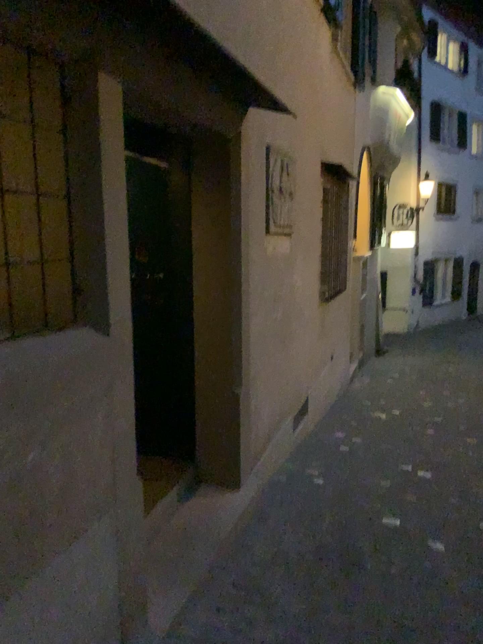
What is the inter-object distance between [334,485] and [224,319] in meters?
1.72

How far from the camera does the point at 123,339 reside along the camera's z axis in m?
1.89

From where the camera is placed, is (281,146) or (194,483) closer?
(194,483)

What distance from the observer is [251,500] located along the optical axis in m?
3.40

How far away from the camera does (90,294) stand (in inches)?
69.8

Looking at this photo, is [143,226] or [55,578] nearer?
[55,578]

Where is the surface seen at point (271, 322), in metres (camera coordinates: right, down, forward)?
(0.23, 0.05, 4.00)

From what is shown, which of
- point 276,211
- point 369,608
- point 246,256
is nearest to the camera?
point 369,608

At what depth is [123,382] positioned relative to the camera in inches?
76.0

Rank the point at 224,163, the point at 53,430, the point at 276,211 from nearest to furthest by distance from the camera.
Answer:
1. the point at 53,430
2. the point at 224,163
3. the point at 276,211

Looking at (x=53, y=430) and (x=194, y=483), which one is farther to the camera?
(x=194, y=483)

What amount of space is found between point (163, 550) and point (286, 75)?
3.43m

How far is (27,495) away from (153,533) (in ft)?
5.17

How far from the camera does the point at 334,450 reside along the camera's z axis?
495 cm

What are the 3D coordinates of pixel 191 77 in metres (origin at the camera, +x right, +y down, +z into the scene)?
(-0.21, -1.03, 2.33)

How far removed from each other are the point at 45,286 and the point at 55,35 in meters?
0.76

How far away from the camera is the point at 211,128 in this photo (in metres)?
2.75

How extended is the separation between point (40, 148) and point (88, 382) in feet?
2.53

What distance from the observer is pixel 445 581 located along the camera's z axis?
2.77 m

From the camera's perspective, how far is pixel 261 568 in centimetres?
276

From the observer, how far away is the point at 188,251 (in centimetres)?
318

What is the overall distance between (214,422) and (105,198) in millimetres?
1892

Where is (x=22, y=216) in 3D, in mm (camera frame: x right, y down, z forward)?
(-705, -319, 1735)
